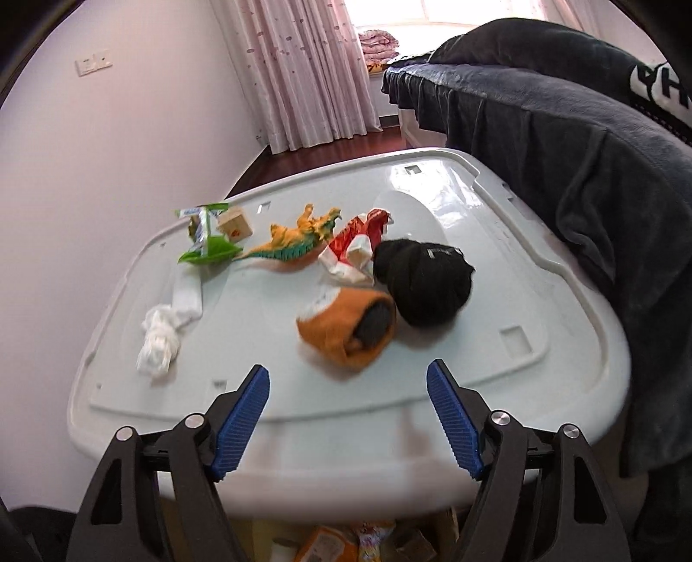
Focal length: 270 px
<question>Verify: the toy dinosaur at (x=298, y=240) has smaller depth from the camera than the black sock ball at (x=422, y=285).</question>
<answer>No.</answer>
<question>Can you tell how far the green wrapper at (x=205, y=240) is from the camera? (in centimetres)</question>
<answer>Roughly 27.1 cm from the viewpoint.</answer>
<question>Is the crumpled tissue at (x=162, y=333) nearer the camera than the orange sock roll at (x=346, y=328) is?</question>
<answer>No.</answer>
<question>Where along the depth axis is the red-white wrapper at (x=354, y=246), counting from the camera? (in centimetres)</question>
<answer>Maybe 19.8 cm.</answer>
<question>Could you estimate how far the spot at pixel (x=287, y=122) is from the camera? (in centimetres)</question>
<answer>It's roughly 151.8 cm from the lens.</answer>
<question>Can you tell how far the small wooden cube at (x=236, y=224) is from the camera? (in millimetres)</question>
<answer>It's about 309 mm away.</answer>
